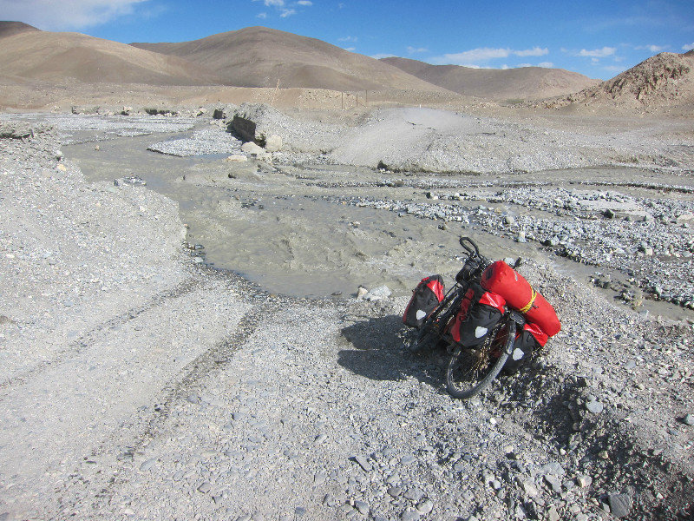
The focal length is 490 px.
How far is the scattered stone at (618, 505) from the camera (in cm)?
307.8
